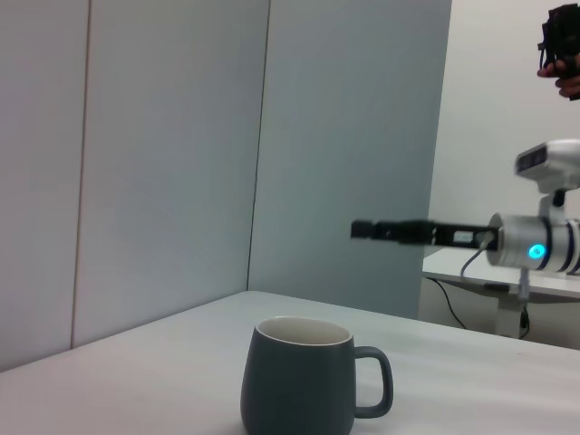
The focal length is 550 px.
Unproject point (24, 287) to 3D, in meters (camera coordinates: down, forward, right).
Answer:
(0.067, 0.552, -0.257)

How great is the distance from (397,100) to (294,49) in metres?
0.233

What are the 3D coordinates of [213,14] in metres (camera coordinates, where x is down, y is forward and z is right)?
(-0.286, 0.771, -0.098)

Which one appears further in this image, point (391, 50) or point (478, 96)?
point (478, 96)

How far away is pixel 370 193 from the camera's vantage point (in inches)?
41.43

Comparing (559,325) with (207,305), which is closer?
(207,305)

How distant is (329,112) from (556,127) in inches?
66.65

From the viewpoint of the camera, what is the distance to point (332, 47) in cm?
97.5

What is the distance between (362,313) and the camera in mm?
870

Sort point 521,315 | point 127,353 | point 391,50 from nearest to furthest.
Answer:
point 127,353 < point 391,50 < point 521,315

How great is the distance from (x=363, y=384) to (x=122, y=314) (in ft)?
1.008

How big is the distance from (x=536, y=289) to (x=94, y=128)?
1.289 m

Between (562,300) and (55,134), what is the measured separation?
137.6cm

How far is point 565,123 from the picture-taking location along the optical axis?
2.290 meters

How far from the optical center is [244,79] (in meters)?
0.862

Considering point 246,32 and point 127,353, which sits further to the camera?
point 246,32

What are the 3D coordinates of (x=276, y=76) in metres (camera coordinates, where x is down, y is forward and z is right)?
(-0.242, 0.935, -0.012)

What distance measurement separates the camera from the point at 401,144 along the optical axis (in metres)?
1.066

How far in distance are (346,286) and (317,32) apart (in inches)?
18.45

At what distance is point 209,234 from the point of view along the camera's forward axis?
0.830 m

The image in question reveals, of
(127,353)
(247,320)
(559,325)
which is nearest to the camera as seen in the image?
(127,353)

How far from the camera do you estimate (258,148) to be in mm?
931

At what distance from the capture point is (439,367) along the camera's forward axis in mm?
643
